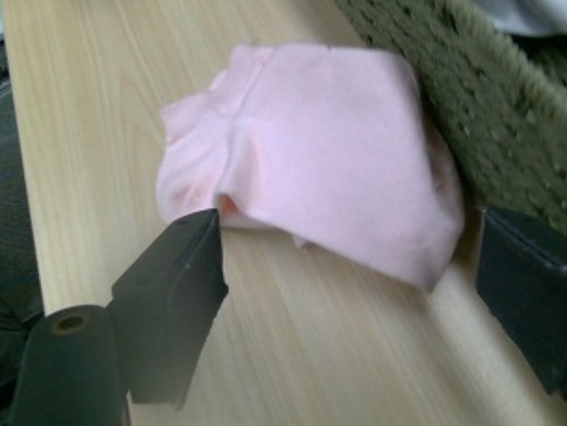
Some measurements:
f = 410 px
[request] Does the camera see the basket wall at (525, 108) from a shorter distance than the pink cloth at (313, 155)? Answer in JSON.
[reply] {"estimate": true}
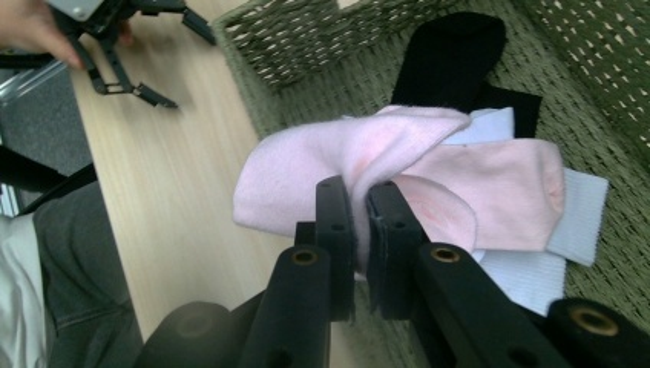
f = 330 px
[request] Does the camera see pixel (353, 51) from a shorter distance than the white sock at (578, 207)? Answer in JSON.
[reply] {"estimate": false}
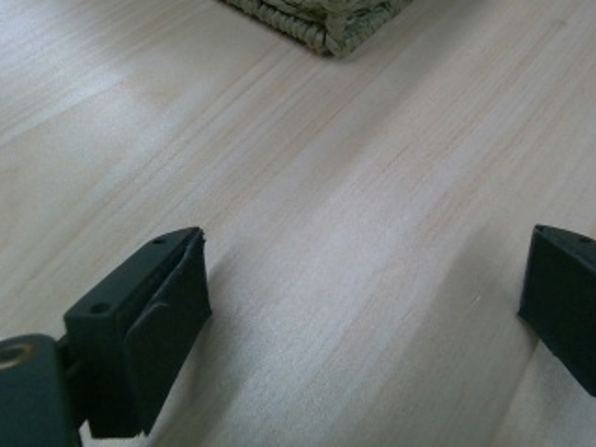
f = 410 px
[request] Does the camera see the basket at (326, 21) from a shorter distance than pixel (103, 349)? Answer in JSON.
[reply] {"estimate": false}
